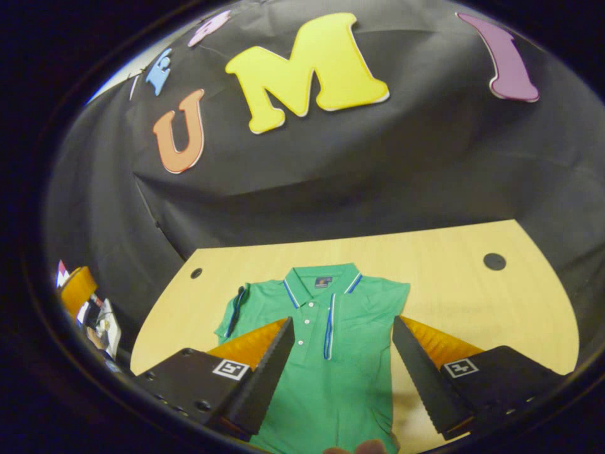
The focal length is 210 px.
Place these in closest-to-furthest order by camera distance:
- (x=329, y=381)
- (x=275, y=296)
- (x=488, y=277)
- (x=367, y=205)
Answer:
(x=329, y=381), (x=488, y=277), (x=275, y=296), (x=367, y=205)

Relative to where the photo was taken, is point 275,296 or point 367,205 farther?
point 367,205

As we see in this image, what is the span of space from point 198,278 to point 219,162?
411 mm

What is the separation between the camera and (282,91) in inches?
13.86

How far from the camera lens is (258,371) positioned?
0.074 metres

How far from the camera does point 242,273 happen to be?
531 millimetres

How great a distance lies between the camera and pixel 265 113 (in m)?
0.403

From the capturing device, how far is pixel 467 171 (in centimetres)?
31.0

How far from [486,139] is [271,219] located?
61.3 centimetres

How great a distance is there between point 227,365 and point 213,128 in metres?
0.609

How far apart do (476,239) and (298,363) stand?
47.5 cm

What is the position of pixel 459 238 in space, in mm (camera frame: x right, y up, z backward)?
(361, -28, -366)

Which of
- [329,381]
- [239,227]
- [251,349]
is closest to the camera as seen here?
[251,349]

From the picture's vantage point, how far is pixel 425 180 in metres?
0.370

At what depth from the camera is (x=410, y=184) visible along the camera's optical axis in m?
0.390

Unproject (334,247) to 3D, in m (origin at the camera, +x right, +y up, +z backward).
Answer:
(0.080, -0.059, -0.504)

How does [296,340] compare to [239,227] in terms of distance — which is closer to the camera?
[296,340]

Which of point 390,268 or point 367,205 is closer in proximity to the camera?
point 390,268

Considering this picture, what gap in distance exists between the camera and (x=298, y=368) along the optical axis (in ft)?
0.805

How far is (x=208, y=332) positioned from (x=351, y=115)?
2.000ft

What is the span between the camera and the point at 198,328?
382 millimetres

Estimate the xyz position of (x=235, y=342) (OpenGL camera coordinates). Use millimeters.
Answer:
(-48, -82, -105)

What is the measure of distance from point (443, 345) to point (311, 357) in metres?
0.253
